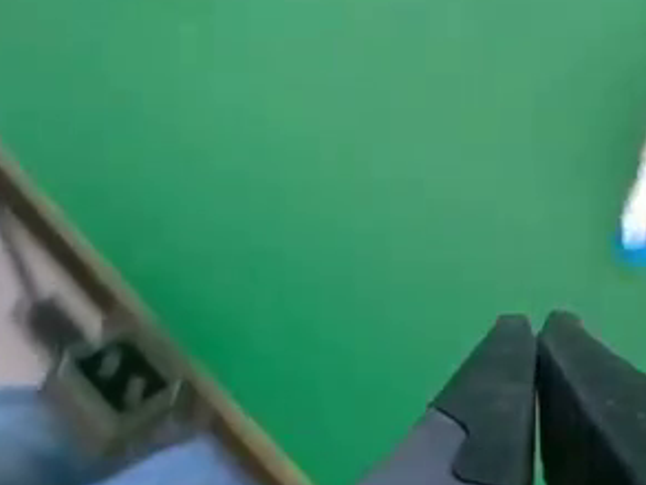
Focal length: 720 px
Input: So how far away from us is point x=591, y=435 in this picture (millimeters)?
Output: 68
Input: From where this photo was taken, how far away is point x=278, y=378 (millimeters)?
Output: 352
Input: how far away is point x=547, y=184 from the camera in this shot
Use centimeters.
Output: 26.5
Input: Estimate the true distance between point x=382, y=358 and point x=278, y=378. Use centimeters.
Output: 5.8
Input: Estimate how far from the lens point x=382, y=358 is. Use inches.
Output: 12.6
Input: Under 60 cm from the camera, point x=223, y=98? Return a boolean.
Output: True
